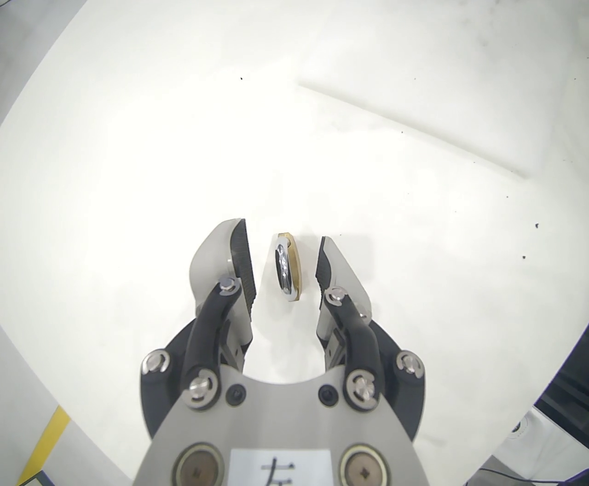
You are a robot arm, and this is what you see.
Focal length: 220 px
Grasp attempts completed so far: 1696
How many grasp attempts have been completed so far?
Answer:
1696 grasp attempts have been completed so far.
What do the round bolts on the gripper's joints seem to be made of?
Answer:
Shiny metal
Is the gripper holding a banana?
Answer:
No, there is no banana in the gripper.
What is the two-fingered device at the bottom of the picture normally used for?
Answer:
It is normally used for gripping and picking up objects.
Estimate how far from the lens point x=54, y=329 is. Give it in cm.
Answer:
20.3 centimeters or so.
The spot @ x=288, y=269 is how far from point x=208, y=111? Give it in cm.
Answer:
They're about 15.8 centimeters apart.
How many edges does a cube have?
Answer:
Twelve edges
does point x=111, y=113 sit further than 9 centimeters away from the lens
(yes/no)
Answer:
yes
